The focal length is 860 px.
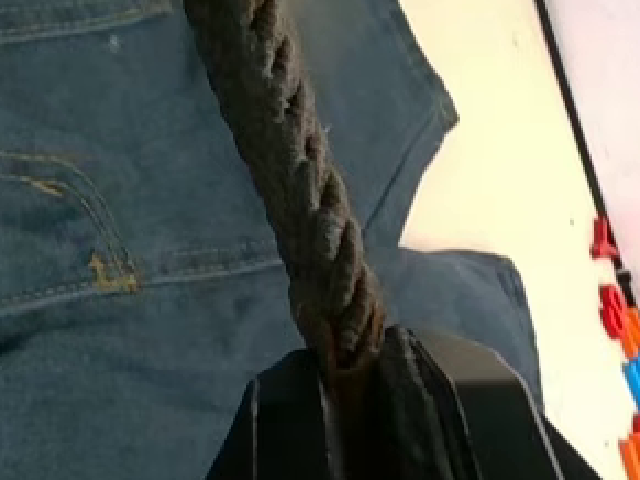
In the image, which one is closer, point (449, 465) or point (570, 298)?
point (449, 465)

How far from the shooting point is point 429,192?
494mm

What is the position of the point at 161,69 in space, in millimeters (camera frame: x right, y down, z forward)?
(-55, -59, 307)

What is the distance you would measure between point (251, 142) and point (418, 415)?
0.033 metres

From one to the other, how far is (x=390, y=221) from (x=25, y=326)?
236 mm

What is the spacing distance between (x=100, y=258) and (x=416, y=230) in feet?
0.804

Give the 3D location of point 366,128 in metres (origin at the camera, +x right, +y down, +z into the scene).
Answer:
(0.022, -0.054, 0.436)

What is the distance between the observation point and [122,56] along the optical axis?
294mm

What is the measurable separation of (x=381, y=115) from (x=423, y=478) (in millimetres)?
396

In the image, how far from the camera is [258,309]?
29.8 cm

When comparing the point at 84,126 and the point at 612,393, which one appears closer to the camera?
the point at 84,126

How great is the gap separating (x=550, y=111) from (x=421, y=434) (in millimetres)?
667

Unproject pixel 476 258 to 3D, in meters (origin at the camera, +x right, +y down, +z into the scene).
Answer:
(0.088, 0.011, 0.494)

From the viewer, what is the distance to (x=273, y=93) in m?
0.086

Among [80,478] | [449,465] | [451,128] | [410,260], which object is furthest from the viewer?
[451,128]

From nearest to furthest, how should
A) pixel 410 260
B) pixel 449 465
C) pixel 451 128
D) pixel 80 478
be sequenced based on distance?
pixel 449 465
pixel 80 478
pixel 410 260
pixel 451 128

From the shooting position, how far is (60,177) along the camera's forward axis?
0.253m

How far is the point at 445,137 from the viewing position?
20.27 inches

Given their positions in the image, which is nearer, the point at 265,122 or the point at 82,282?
the point at 265,122

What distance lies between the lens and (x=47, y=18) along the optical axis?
0.273m

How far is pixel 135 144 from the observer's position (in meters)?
0.285

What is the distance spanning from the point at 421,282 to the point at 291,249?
330 millimetres

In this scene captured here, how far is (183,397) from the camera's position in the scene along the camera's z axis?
26.2 centimetres
